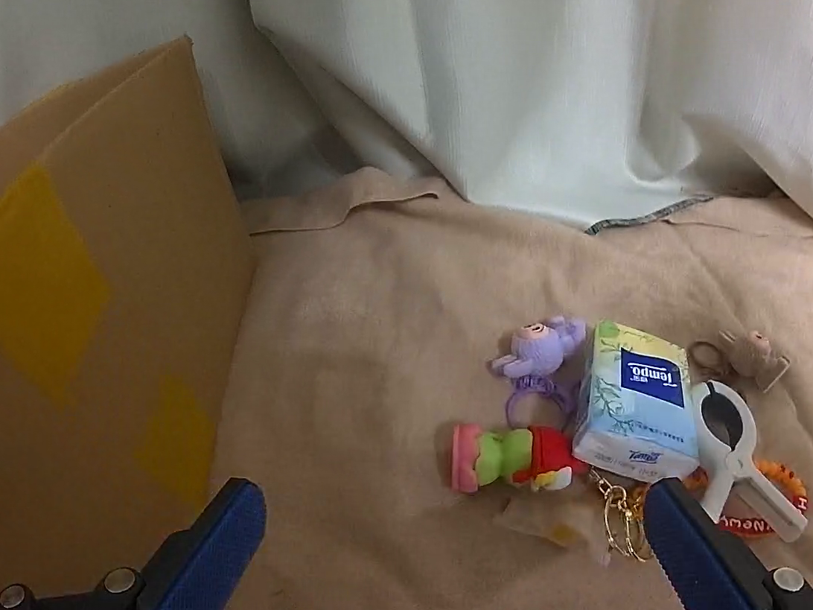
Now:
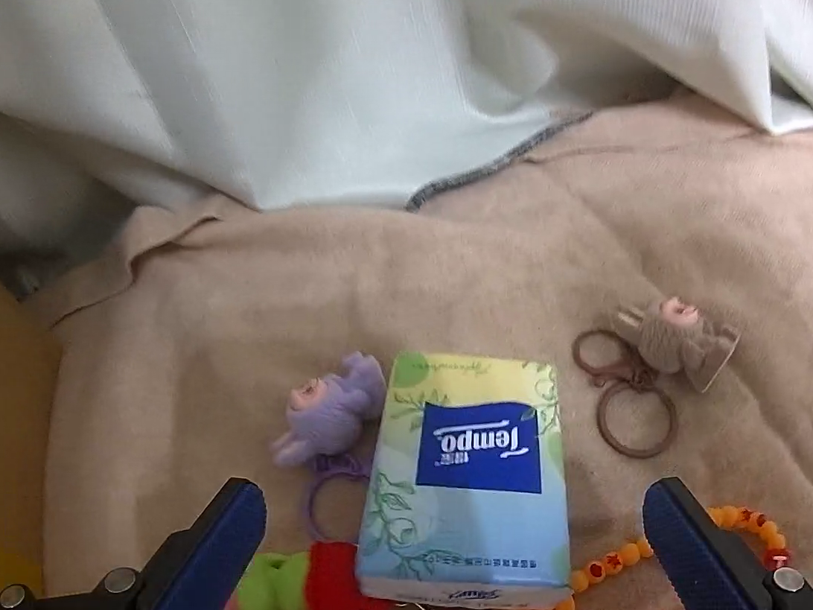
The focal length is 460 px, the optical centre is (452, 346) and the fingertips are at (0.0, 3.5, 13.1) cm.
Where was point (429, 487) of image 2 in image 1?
[629, 389]
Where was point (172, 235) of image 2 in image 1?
[399, 198]
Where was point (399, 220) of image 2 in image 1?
[582, 238]
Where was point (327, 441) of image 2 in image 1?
[545, 363]
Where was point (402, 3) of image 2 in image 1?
[603, 72]
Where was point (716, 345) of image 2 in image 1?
[778, 362]
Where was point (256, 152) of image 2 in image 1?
[476, 155]
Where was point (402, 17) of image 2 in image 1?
[601, 83]
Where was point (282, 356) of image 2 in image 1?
[493, 307]
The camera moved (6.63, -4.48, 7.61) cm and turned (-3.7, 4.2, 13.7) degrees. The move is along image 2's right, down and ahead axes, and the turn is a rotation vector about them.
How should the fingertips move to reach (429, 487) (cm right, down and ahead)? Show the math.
Match in image 1: (629, 389)
Lens distortion: small
Without the rotation = (629, 389) rotated by (3.7, -4.2, -13.7) degrees = (593, 321)
Disparity in y = 321 − 487 = -166 px
Pixels from centre = 321 − 346 = -25 px
Depth = (focal length × move down − pixels from centre × move ahead) ÷ disparity = (460 × (-4.48) − (-25) × 7.61) ÷ (-166) = (-2060.8 − (-190.25)) ÷ (-166) = -1870.55 ÷ (-166) = 11.3 cm
Right of the camera = (x − centre x) × depth ÷ focal length = (429 − 452) × 11.3 ÷ 460 = -0.6 cm
Down from the camera = (y − centre y) × depth ÷ focal length = (487 − 346) × 11.3 ÷ 460 = 3.5 cm
From the fingertips = (right, down, depth) − fingertips = (-0.6, 3.5, 11.3) − (0.0, 3.5, 13.1) = (-0.6, 0.0, -1.8) cm
Would the fingertips close on that exact spot? yes
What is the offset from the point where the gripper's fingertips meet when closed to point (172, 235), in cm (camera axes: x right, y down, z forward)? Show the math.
Match in image 1: (399, 198)
Lens distortion: too large to triangulate
Estimated depth ≈ 20.5 cm
Right of the camera ≈ -14.8 cm
Down from the camera ≈ -5.8 cm
From the fingertips = (right, down, depth) − fingertips = (-14.8, -5.8, 20.5) − (0.0, 3.5, 13.1) = (-14.8, -9.3, 7.4) cm
Would the fingertips close on that exact spot? no
